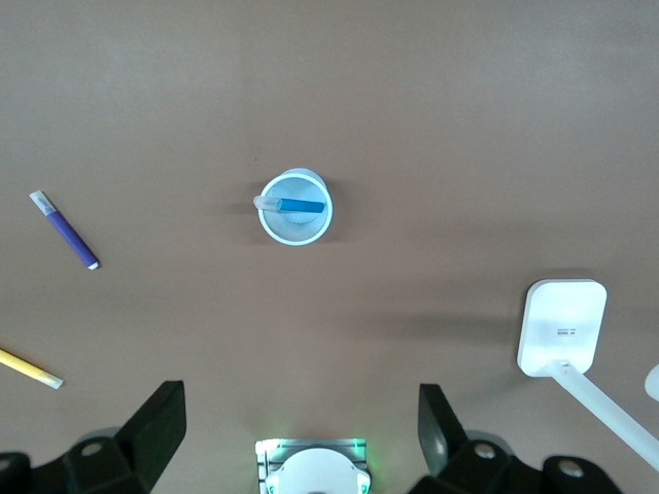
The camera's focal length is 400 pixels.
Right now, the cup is 40.1 centimetres from the gripper tips.
